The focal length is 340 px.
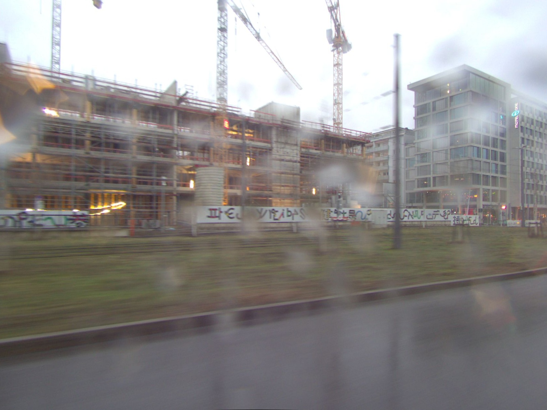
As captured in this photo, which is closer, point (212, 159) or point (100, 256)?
point (100, 256)

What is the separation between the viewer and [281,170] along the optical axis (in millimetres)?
53691

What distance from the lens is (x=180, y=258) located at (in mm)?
11702

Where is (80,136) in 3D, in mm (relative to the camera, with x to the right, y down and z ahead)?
(-22279, -7628, 37851)

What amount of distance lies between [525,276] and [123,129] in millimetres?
43554

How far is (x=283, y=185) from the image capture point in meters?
56.1

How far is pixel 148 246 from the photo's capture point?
16572 millimetres

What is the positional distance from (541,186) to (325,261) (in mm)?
22107

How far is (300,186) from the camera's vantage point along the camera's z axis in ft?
187

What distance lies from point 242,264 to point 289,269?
5.69 feet

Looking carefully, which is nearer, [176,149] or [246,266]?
[246,266]

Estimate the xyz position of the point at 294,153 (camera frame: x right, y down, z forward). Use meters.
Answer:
(3.54, -8.43, 57.64)

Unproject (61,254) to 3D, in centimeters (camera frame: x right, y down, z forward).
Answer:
(-864, 192, 1328)

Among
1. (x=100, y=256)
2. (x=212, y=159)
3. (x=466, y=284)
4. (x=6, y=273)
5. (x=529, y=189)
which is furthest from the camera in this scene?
(x=212, y=159)

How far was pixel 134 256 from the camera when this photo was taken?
1267 cm

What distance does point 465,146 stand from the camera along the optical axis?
81.1 m

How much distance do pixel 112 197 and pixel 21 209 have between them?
12.3 meters

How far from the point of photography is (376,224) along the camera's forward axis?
41.0 meters

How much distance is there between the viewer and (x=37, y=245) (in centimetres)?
1712

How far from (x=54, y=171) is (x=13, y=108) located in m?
34.2

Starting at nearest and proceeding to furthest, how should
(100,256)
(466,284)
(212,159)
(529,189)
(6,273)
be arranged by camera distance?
(466,284), (6,273), (100,256), (529,189), (212,159)

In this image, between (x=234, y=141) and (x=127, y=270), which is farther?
(x=234, y=141)

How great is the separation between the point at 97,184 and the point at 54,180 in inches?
179
